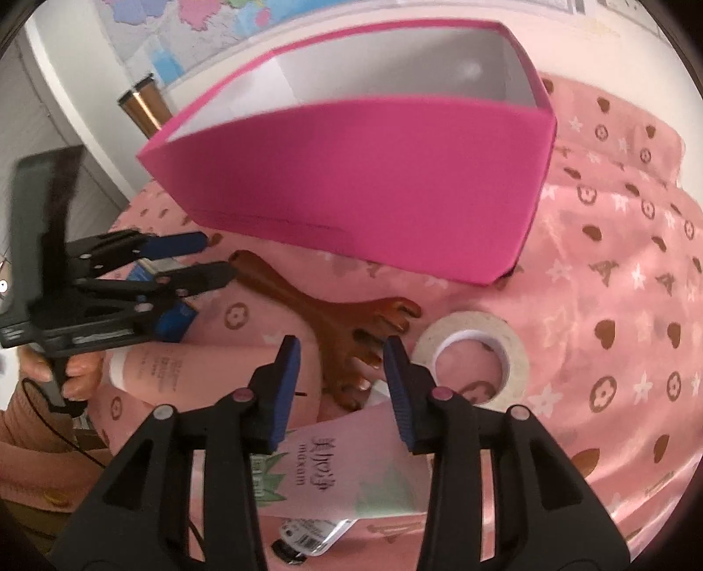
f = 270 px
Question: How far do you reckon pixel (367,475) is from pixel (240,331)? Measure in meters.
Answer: about 0.123 meters

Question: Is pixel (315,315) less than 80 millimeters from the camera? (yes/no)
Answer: no

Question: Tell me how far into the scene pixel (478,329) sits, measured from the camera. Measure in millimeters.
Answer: about 118 millimeters

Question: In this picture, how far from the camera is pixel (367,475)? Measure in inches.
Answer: about 2.9 inches

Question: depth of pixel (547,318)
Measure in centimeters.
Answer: about 11.1 centimeters

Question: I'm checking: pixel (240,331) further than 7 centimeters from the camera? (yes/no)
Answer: yes

